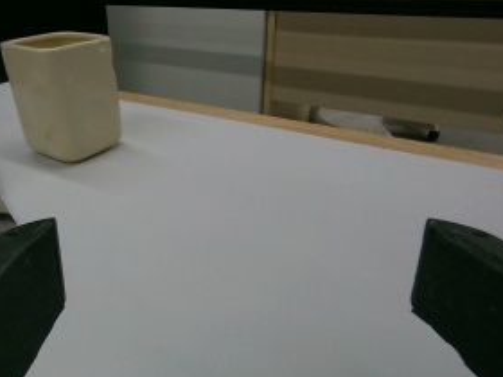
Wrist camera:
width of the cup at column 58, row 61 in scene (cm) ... 9.5
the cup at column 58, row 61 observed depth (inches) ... 13.0
